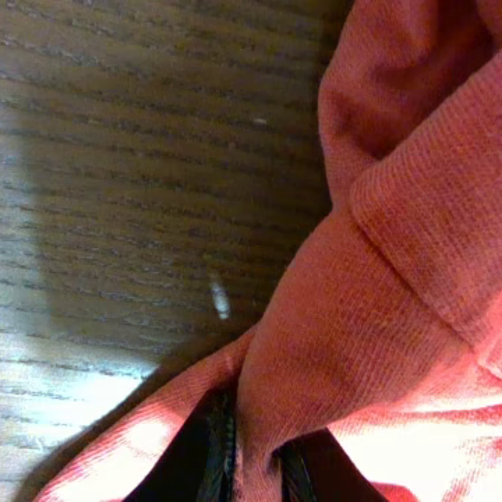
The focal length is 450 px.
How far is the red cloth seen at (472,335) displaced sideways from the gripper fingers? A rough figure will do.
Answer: 4 cm right, more or less.
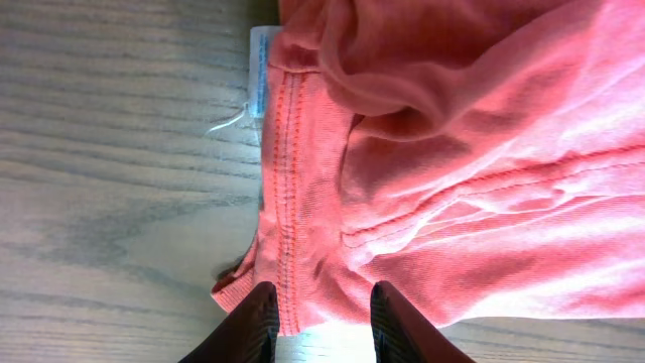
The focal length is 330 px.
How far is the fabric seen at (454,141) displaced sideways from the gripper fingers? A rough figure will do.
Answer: 4 cm right, more or less.
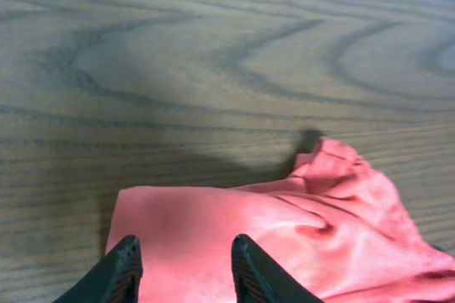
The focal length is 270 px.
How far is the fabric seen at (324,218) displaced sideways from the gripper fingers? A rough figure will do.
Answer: 8 cm right, more or less.
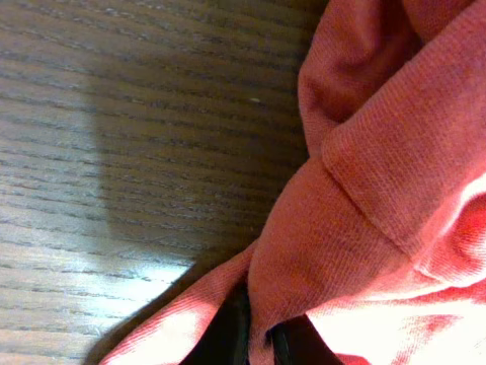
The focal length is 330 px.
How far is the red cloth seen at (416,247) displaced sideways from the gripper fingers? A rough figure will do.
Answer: 4 cm right, more or less.
